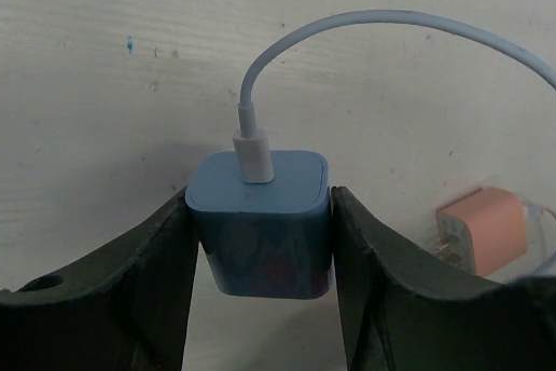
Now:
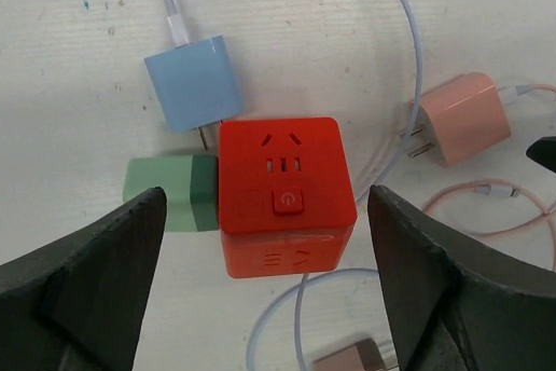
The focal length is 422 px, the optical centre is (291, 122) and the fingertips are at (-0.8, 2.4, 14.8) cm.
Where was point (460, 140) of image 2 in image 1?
[489, 254]
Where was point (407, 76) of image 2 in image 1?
[440, 182]
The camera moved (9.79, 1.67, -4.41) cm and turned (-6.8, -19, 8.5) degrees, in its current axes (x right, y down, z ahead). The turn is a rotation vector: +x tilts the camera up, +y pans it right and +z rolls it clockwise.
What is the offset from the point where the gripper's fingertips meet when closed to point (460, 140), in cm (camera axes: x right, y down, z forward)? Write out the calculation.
Match in image 1: (489, 254)
Lens distortion: small
Without the rotation = (489, 254) rotated by (6.8, 19, -8.5) degrees = (710, 178)
Parallax in x = 710 - 460 = 250 px
Pixels from centre = 710 - 291 = 419 px
Depth = (focal length * move right - pixels from centre * move ahead) / parallax = (422 * 9.79 - 419 * (-4.41)) / 250 = (4131.38 - (-1847.79)) / 250 = 5979.17 / 250 = 23.9 cm
Right of the camera ~ 9.7 cm
Down from the camera ~ 1.1 cm
From the fingertips = (right, down, depth) - fingertips = (9.7, 1.1, 23.9) - (-0.8, 2.4, 14.8) = (10.5, -1.3, 9.1) cm
Between the fingers? no
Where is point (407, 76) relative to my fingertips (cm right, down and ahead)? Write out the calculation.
Match in image 1: (440, 182)
Lens distortion: small
Without the rotation = (440, 182) rotated by (6.8, 19, -8.5) degrees = (629, 99)
Parallax in x = 629 - 407 = 222 px
Pixels from centre = 629 - 291 = 338 px
Depth = (focal length * move right - pixels from centre * move ahead) / parallax = (422 * 9.79 - 338 * (-4.41)) / 222 = (4131.38 - (-1490.58)) / 222 = 5621.96 / 222 = 25.3 cm
Right of the camera = (x - centre x) * depth / focal length = (407 - 291) * 25.3 / 422 = 7.0 cm
Down from the camera = (y - centre y) * depth / focal length = (76 - 122) * 25.3 / 422 = -2.8 cm
From the fingertips = (right, down, depth) - fingertips = (7.0, -2.8, 25.3) - (-0.8, 2.4, 14.8) = (7.8, -5.2, 10.5) cm
Between the fingers? no
